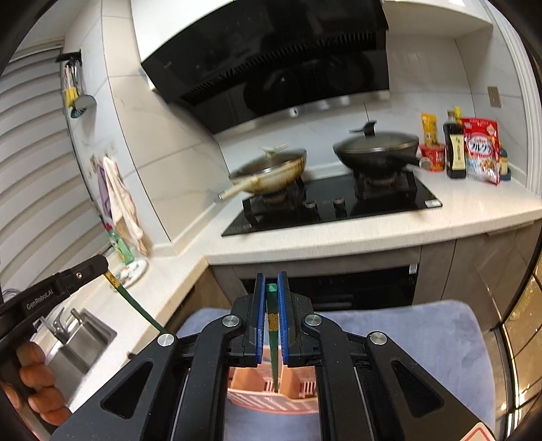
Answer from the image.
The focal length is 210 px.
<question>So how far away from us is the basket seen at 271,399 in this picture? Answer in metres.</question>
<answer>0.19 m</answer>
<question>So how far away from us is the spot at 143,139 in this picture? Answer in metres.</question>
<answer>0.62 m</answer>
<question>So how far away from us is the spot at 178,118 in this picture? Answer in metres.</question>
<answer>0.79 m</answer>
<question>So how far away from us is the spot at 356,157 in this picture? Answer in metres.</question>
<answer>0.59 m</answer>
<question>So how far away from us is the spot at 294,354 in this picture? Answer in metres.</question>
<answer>0.06 m</answer>
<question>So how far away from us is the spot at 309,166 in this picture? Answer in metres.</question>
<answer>1.03 m</answer>
